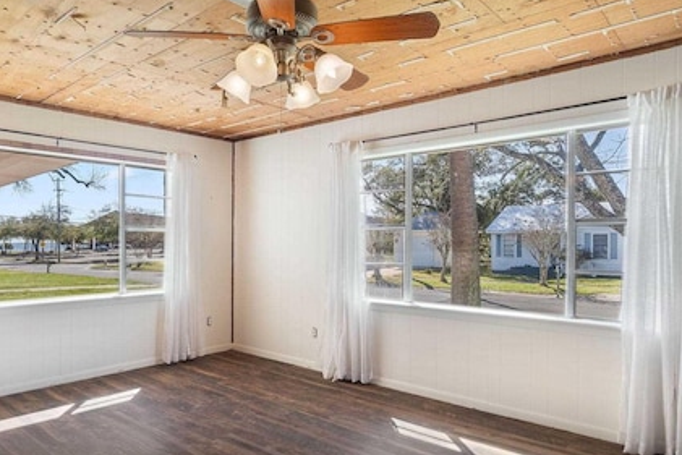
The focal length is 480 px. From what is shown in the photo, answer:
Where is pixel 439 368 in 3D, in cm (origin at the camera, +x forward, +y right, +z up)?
(446, 88, -129)

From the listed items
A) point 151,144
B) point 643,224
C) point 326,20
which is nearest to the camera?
point 326,20

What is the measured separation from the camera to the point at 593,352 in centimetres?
376

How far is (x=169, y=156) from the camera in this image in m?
5.34

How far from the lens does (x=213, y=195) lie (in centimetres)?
591

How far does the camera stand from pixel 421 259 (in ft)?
16.1

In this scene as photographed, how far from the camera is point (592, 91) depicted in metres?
3.81

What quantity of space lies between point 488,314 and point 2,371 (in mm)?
4376

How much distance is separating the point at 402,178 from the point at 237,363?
2.79 m

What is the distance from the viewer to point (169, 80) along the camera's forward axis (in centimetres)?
370

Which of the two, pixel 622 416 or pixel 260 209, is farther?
pixel 260 209

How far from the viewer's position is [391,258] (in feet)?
16.2

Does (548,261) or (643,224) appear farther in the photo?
(548,261)

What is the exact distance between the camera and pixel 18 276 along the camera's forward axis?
9290mm

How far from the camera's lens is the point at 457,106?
443cm

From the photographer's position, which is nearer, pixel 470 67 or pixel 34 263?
pixel 470 67

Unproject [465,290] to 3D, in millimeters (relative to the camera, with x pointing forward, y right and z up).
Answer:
(5303, 1308, -682)

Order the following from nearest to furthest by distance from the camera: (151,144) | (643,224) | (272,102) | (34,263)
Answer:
(643,224)
(272,102)
(151,144)
(34,263)

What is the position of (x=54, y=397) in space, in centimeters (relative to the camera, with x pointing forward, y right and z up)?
(399, -260, -155)

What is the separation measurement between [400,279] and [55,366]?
11.6 ft

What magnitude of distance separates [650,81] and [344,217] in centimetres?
262

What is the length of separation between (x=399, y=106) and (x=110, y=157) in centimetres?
304

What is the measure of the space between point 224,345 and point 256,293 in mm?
822
